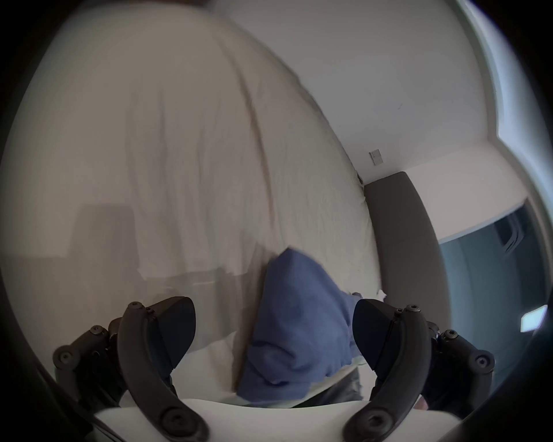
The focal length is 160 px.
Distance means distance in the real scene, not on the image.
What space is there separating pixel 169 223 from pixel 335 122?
4.765 feet

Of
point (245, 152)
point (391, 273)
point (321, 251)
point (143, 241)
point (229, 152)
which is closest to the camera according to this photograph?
point (143, 241)

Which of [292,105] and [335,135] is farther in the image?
[335,135]

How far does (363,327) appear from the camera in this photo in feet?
0.244

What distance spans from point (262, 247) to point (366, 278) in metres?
0.579

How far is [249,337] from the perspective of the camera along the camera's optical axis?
125 millimetres

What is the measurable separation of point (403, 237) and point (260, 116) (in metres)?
1.288

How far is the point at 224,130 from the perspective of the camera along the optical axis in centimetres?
18.0

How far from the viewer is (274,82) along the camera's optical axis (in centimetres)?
43.2

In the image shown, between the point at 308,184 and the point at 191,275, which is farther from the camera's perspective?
the point at 308,184

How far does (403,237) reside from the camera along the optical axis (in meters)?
1.008

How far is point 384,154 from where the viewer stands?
1.261 m

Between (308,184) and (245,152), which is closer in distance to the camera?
(245,152)

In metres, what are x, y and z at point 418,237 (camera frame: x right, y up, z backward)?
(1.057, -0.115, -0.920)

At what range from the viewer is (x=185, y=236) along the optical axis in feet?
0.368

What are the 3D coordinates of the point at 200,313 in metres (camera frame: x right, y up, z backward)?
(-0.057, -0.068, -0.101)

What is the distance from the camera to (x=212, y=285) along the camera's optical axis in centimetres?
11.7

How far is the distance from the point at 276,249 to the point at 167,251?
0.122 metres

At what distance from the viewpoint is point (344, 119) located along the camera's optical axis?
1111 mm

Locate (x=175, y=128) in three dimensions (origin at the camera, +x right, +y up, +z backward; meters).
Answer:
(-0.101, 0.093, -0.125)

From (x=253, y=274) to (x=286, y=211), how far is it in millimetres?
108

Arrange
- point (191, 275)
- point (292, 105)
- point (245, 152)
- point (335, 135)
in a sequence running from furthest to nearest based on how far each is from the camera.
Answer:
point (335, 135) > point (292, 105) > point (245, 152) > point (191, 275)

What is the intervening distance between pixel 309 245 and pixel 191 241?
0.609 ft
